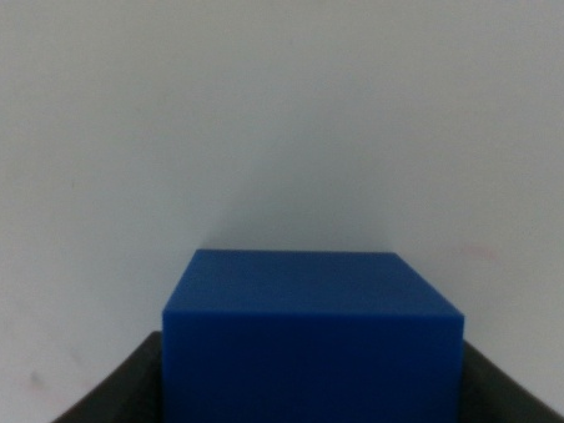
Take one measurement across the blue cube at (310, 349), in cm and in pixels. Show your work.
Actual size ≈ 5.4 cm
Edge pixels: (162, 349), (462, 349)
Size in pixels = 462 − 162 = 300 px
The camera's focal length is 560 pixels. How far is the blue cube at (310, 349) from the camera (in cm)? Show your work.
Depth = focal length × actual size / size in pixels = 560 × 5.4 / 300 = 10.1 cm
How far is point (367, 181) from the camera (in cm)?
15.5
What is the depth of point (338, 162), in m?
0.154
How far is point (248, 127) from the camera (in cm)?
15.3
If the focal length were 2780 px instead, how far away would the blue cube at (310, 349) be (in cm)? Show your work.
Depth = focal length × actual size / size in pixels = 2780 × 5.4 / 300 = 50.0 cm
